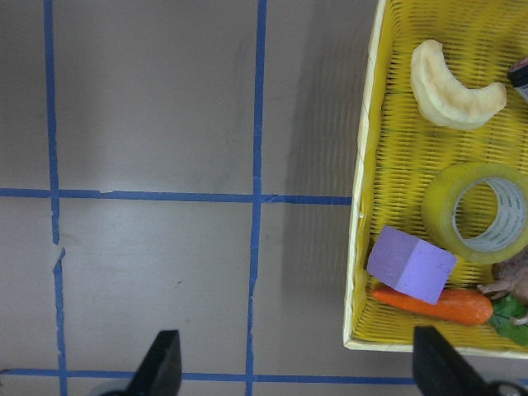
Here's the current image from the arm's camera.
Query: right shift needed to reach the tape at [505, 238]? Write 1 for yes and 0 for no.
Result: 1
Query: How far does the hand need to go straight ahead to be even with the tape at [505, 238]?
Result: 284 mm
